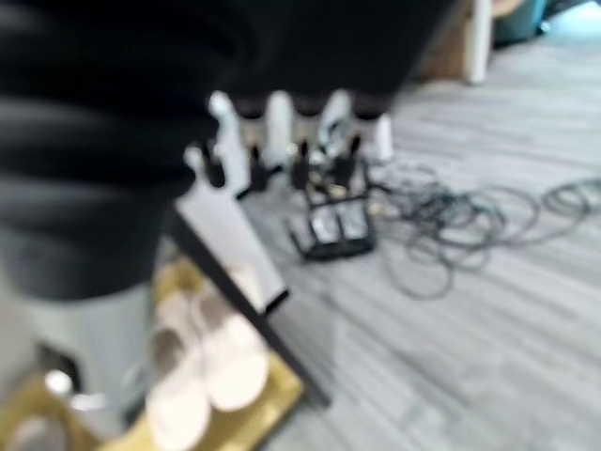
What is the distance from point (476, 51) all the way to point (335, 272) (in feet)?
4.956

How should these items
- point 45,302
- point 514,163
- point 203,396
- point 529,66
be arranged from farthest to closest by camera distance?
point 529,66 > point 514,163 > point 203,396 > point 45,302

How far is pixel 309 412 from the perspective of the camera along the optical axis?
2.212 ft

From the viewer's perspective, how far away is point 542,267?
2.332ft

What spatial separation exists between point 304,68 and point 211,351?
0.428 m

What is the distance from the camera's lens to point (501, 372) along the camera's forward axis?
58.6 centimetres

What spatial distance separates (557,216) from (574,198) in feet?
0.286

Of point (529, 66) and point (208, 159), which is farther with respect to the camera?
point (529, 66)

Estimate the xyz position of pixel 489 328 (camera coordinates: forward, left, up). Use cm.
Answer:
(65.5, -44.9, -19.6)

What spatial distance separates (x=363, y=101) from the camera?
10.3 cm

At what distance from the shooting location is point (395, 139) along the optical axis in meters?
1.485

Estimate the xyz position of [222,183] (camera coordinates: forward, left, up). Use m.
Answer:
(0.243, 0.052, 0.046)

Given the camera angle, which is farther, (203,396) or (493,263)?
(493,263)

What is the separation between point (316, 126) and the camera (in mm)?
138

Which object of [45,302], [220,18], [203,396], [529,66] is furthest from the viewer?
[529,66]

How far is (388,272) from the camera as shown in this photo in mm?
876

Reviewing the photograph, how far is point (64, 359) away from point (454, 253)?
913mm

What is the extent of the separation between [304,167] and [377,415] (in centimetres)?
63.7

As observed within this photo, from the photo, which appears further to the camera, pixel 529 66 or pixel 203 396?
pixel 529 66

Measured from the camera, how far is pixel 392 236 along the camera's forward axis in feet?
3.196

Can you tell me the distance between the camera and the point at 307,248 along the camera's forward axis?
1.089 metres

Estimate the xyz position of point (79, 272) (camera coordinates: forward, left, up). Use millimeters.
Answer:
(86, 60, -10)

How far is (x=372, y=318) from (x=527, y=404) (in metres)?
0.337
